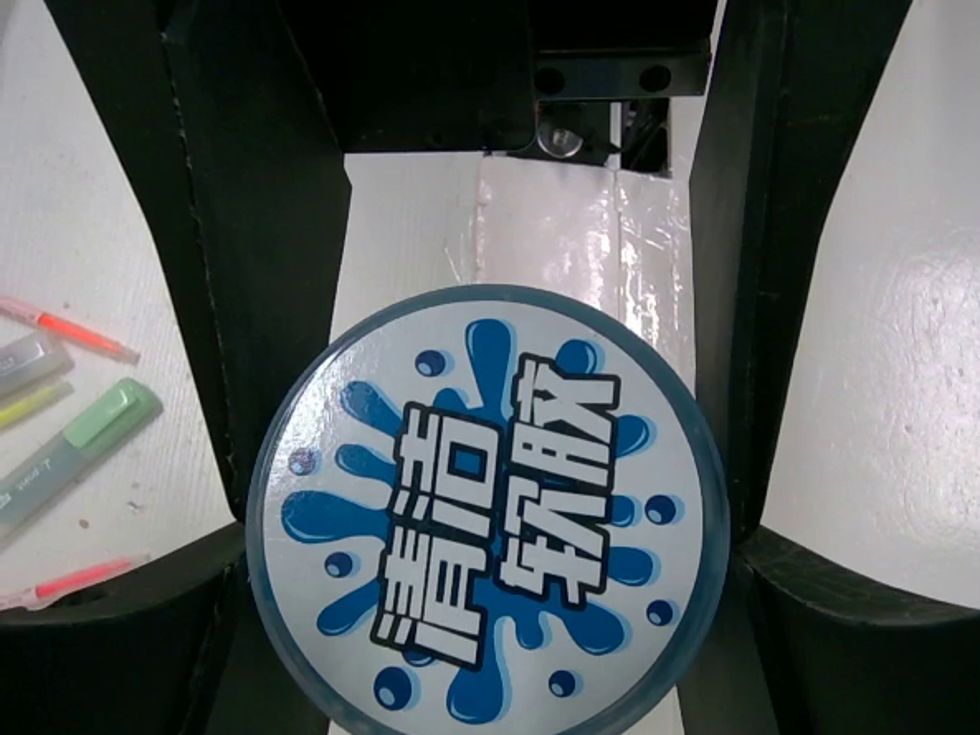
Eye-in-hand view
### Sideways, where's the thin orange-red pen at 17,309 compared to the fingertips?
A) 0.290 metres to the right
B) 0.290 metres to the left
B

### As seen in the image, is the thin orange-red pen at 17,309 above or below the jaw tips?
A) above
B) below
A

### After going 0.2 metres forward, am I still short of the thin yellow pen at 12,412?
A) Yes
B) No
B

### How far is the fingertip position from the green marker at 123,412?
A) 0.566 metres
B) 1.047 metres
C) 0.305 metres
C

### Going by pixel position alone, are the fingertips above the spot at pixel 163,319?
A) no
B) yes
A

